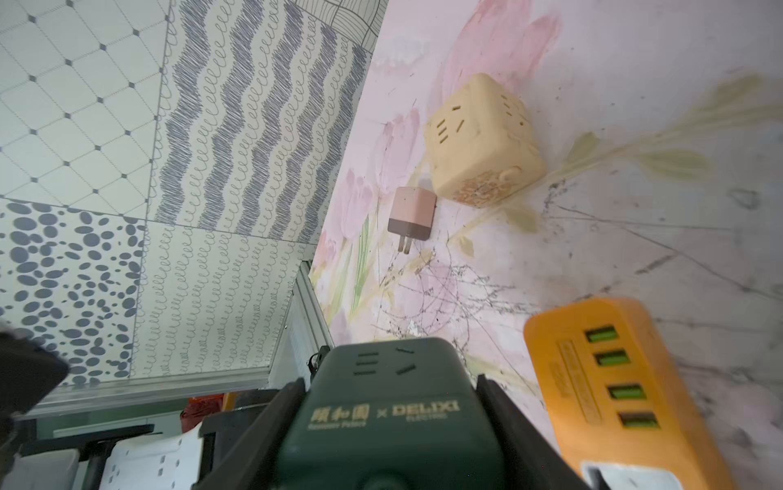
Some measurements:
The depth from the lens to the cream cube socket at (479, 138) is 16.1 centimetres.
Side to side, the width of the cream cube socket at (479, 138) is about 6.8 centimetres.
